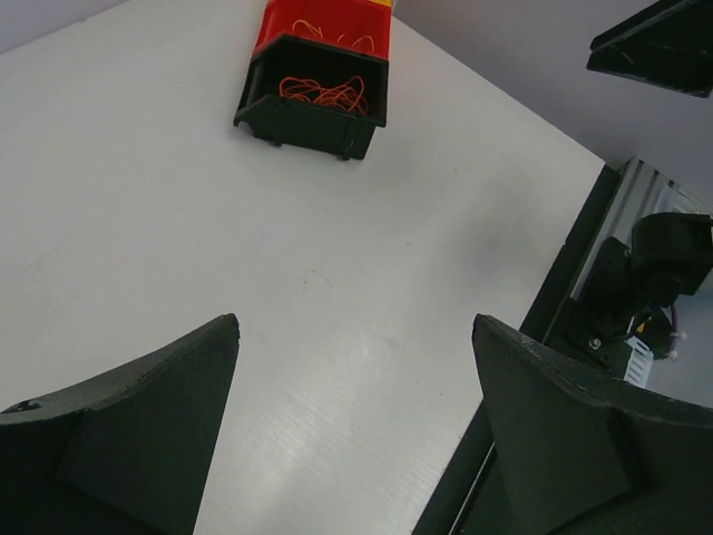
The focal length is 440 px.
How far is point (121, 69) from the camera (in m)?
0.56
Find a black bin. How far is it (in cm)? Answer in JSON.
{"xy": [313, 122], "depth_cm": 52.5}
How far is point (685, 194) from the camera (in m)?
0.72
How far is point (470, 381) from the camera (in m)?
0.48
